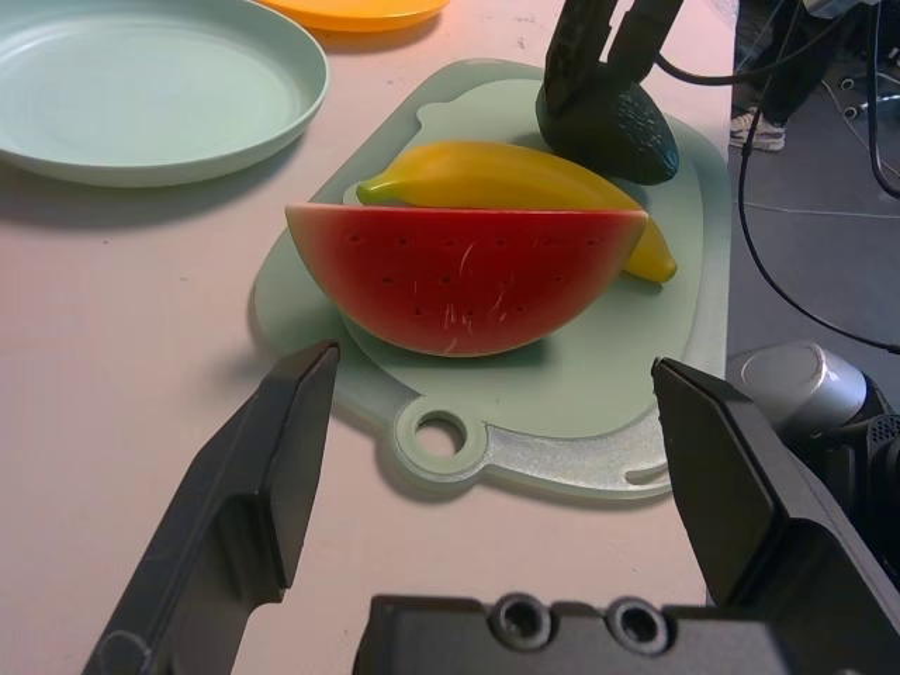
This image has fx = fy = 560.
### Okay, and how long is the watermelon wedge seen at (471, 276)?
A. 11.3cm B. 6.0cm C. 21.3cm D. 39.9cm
A. 11.3cm

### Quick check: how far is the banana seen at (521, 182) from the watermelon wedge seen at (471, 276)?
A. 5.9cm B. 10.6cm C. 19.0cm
B. 10.6cm

